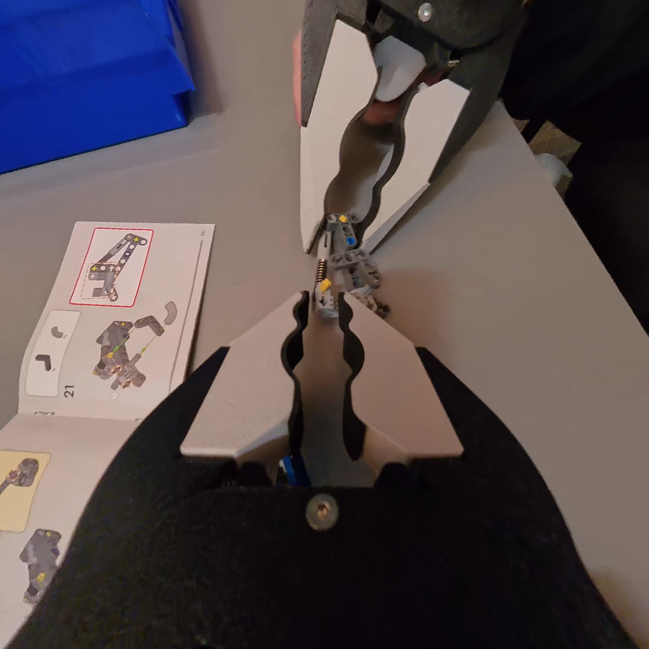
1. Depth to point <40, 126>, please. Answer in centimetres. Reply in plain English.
Roughly 18.8 cm from the viewpoint.
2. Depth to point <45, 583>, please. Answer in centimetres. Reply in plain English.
I'd estimate 13.6 cm.
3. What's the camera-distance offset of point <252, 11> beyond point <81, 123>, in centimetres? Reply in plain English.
About 5.1 cm further away.
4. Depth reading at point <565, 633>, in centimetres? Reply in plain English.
Roughly 3.8 cm from the viewpoint.
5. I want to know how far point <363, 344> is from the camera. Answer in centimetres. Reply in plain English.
Approximately 9.7 cm.
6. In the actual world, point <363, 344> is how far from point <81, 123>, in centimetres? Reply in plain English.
25.7 cm
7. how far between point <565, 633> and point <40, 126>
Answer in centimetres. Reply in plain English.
Roughly 32.7 cm in a straight line.
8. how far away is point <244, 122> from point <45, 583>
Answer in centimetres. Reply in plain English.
I'd say 30.9 cm.
